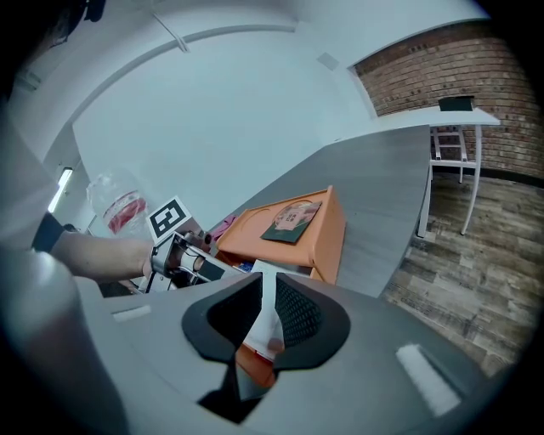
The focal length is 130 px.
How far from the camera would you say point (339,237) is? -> 0.174 metres
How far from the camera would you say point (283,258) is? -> 0.150 metres
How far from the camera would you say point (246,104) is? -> 0.671 metres
